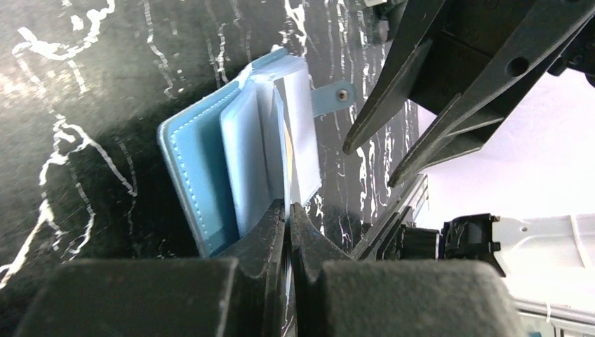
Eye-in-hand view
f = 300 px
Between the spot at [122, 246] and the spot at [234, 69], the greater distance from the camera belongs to the spot at [234, 69].
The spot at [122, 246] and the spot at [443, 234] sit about 47.3 cm from each other.
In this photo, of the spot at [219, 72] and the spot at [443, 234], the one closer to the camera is the spot at [219, 72].
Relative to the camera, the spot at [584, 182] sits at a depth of 58.4 cm.
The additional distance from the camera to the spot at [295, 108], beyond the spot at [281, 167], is 5.1 cm.
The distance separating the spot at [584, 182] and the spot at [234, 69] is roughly 72.9 cm.
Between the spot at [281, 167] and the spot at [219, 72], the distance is 7.6 cm.
